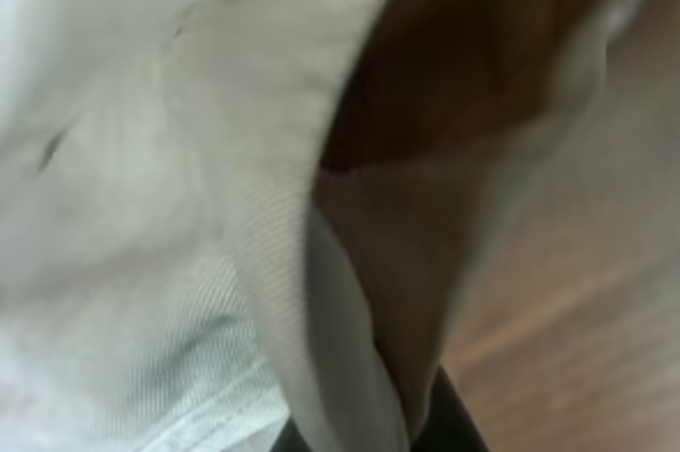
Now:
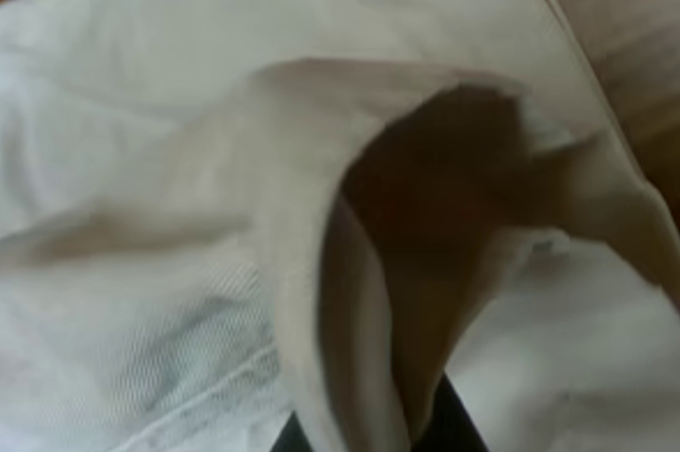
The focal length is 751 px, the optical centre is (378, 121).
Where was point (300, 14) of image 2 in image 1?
out of view
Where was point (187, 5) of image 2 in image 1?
out of view
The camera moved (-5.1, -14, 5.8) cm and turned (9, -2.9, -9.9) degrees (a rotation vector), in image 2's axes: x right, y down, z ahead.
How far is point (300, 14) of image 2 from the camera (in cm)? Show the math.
In image 1: out of view, so can't triangulate
Depth by eye ~ 26.6 cm
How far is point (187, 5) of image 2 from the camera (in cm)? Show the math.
In image 1: out of view, so can't triangulate
Depth by eye ~ 29.0 cm
